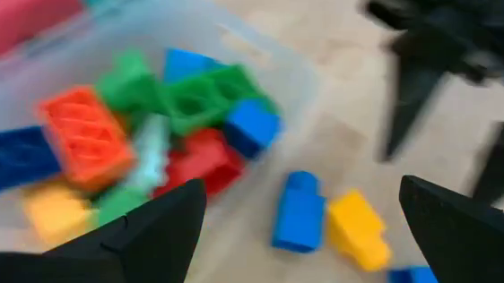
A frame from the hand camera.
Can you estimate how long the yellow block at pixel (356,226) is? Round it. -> 0.06 m
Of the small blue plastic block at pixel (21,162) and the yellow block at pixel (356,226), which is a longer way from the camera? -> The yellow block
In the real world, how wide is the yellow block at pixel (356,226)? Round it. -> 0.04 m
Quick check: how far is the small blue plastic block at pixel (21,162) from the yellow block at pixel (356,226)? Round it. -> 0.22 m
